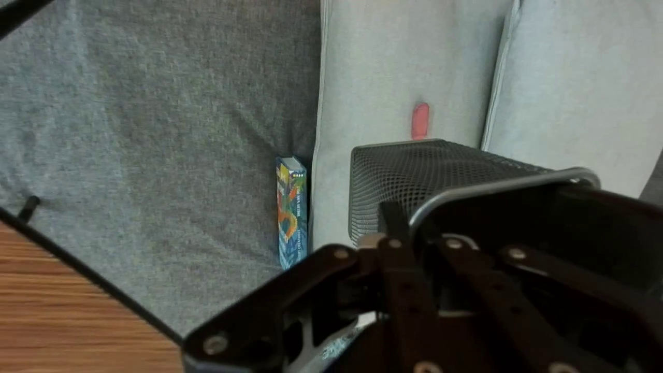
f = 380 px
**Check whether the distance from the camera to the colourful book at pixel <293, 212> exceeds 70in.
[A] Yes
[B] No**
[B] No

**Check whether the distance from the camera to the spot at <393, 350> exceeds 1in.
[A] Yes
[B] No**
[A] Yes

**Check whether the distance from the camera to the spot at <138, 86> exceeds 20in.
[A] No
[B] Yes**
[B] Yes

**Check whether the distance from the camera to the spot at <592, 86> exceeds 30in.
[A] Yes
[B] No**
[B] No

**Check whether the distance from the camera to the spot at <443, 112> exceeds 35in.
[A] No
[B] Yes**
[A] No

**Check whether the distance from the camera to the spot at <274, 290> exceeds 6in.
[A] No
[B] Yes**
[A] No

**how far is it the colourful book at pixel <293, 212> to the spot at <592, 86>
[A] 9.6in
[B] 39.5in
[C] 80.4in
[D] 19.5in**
[D] 19.5in

